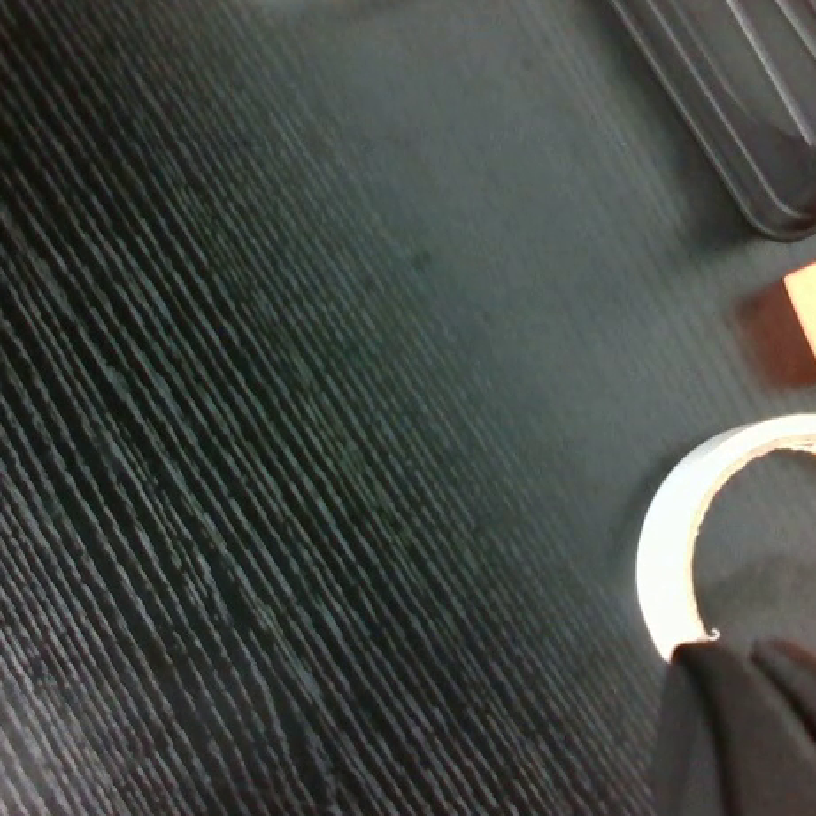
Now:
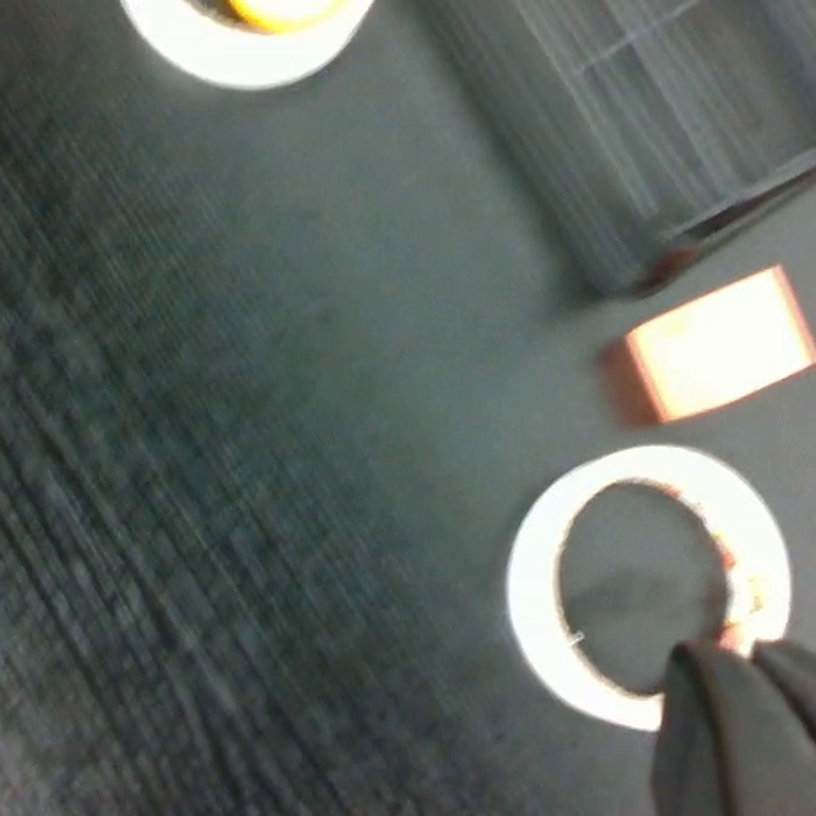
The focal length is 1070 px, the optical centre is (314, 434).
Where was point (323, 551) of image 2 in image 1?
[416, 524]
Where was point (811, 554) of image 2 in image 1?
out of view
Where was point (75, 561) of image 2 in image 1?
[136, 530]
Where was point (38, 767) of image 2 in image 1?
[98, 752]
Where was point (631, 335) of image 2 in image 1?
[785, 281]
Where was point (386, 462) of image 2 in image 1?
[491, 425]
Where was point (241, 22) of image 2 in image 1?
out of view
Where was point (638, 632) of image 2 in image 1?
[786, 626]
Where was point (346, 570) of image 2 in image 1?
[442, 547]
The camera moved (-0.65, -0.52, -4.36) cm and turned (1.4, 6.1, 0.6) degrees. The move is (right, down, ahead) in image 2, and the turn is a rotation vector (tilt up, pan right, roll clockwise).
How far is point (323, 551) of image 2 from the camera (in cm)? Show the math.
Match in image 1: (416, 524)
Lens distortion: small
Corrected for the turn = (416, 524) rotated by (-1.4, -6.1, -0.6) degrees = (303, 549)
Shift in x = 303 - 323 = -20 px
Pixels from centre = 303 - 314 = -11 px
Depth = (focal length * move right - pixels from centre * move ahead) / shift = (1070 * (-0.65) - (-11) * (-4.36)) / (-20) = (-695.5 - 47.96) / (-20) = -743.46 / (-20) = 37.2 cm
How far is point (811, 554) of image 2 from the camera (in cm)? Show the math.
Match in image 1: out of view, so can't triangulate
Estimated depth: about 42.8 cm
